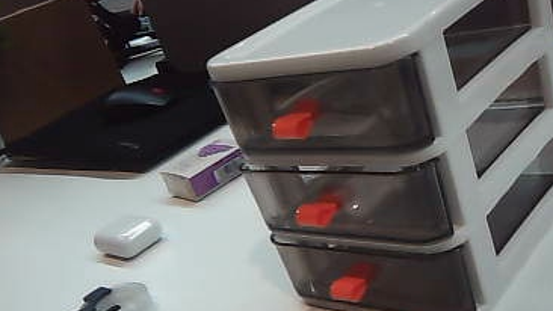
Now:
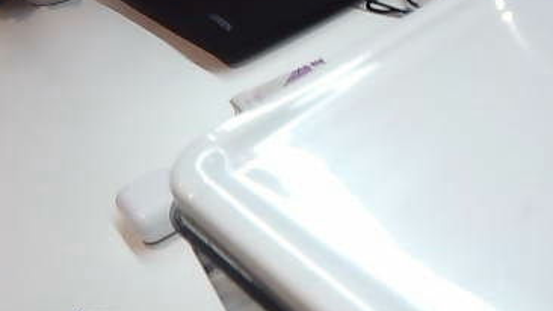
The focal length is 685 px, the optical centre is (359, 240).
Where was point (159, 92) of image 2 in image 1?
[91, 198]
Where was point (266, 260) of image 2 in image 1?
[280, 53]
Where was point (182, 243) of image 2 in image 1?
[154, 251]
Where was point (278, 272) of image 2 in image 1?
[287, 53]
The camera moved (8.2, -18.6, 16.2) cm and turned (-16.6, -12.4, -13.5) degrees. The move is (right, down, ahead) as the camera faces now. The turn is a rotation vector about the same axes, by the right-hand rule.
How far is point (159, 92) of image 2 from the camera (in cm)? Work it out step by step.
Same point in image 1: (91, 198)
Lens distortion: small
Without the rotation = (91, 198) rotated by (16.6, 12.4, 13.5) degrees = (278, -48)
Disparity in y = -48 - 92 = -140 px
Pixels from centre = -48 - 240 = -288 px
Depth = (focal length * move down - pixels from centre * move ahead) / disparity = (685 * (-18.6) - (-288) * 16.2) / (-140) = (-12741 - (-4665.6)) / (-140) = -8075.4 / (-140) = 57.7 cm
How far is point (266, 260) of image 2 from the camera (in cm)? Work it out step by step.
Same point in image 1: (280, 53)
Lens distortion: small
Without the rotation = (280, 53) rotated by (16.6, 12.4, 13.5) degrees = (506, -184)
Disparity in y = -184 - 260 = -444 px
Pixels from centre = -184 - 240 = -424 px
Depth = (focal length * move down - pixels from centre * move ahead) / disparity = (685 * (-18.6) - (-424) * 16.2) / (-444) = (-12741 - (-6868.8)) / (-444) = -5872.2 / (-444) = 13.2 cm
